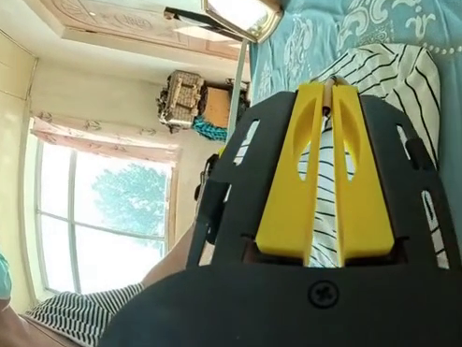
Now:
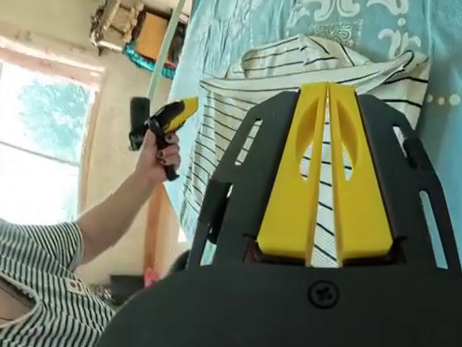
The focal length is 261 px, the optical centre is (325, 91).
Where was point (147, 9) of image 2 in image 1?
[208, 84]
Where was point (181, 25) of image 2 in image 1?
[243, 92]
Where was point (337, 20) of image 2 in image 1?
[373, 28]
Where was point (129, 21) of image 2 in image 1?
[193, 97]
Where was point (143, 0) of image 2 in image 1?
[203, 76]
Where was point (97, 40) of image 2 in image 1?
[167, 119]
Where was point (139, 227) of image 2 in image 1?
hidden
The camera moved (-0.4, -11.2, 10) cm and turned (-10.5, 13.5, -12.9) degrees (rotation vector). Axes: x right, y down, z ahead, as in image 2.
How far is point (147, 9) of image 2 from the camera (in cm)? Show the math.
In image 1: (208, 84)
Lens distortion: too large to triangulate
Depth ≈ 288.1 cm
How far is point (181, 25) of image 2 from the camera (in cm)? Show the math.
In image 1: (243, 92)
Lens distortion: too large to triangulate
Depth ≈ 296.2 cm
